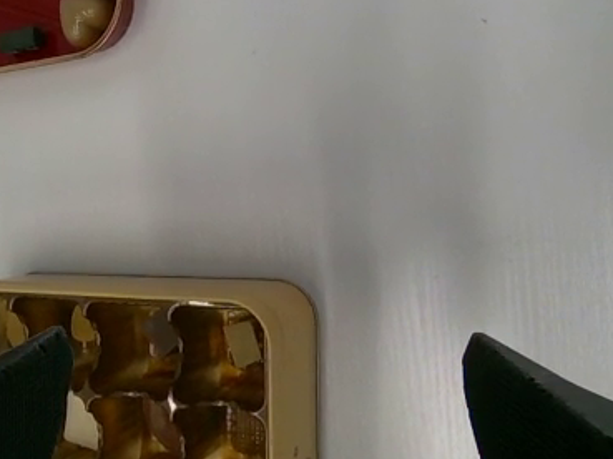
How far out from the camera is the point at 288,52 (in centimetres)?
30.1

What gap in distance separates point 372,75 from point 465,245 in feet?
0.275

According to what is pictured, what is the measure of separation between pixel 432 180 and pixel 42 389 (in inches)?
7.78

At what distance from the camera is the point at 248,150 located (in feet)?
1.015

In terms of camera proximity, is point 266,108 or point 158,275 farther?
point 158,275

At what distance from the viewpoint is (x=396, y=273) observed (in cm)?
29.0

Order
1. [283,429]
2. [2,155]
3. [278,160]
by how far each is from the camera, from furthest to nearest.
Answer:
[2,155] → [278,160] → [283,429]

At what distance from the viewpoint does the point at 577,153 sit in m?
0.265

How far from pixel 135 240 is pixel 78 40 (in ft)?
0.338

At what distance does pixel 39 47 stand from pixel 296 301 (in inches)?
7.50

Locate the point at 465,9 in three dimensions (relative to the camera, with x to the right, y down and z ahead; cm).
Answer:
(6.6, -9.1, 27.6)

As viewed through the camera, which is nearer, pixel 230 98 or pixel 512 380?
pixel 512 380

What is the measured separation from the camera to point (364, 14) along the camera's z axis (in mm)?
289

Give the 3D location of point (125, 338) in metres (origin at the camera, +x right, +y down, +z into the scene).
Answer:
(-0.085, 0.051, 0.298)

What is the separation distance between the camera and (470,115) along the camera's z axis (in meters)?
0.277

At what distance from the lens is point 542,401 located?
4.10 inches

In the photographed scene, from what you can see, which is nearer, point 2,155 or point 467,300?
point 467,300

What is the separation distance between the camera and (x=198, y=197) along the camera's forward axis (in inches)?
12.56

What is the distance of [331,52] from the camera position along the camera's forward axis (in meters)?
0.295

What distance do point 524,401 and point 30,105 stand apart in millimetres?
316

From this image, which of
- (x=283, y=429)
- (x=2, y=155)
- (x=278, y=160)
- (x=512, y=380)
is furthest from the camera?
(x=2, y=155)

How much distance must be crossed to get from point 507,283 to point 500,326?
1.9cm

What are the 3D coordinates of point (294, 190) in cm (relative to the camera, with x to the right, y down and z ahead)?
(-0.6, -1.8, 30.3)
